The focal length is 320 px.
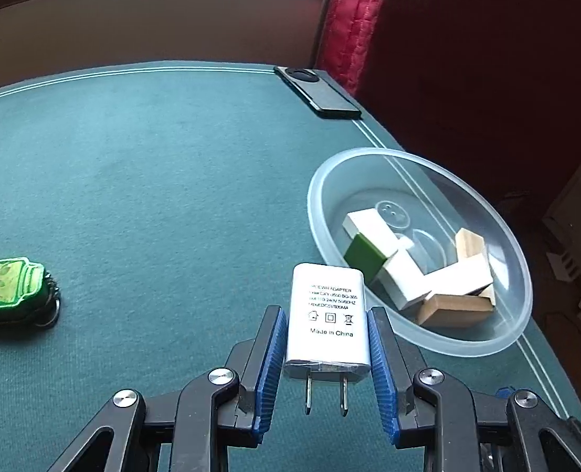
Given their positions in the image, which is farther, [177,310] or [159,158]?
[159,158]

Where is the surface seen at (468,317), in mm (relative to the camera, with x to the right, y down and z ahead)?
(136, 64, 217)

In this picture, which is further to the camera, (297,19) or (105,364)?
(297,19)

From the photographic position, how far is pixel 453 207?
34.0 centimetres

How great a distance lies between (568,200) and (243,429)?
7.155ft

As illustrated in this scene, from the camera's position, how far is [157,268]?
208 mm

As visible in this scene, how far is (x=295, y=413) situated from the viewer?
0.547ft

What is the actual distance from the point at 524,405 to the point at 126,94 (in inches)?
17.70

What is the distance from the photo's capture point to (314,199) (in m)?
0.239

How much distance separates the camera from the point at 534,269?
1.377 meters

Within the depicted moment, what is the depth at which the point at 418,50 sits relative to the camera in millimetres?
450

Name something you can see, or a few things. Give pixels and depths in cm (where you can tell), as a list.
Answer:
- green jar-shaped keychain (8, 292)
- bowl (523, 284): 24.2 cm
- white power adapter (328, 321): 11.0 cm

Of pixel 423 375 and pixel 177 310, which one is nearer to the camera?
pixel 423 375

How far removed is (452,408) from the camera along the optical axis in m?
0.062

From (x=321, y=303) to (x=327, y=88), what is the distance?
0.434 meters

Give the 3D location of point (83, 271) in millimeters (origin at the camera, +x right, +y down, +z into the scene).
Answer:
(-144, 25, 190)

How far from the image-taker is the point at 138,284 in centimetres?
19.6

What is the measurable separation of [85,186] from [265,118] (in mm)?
223
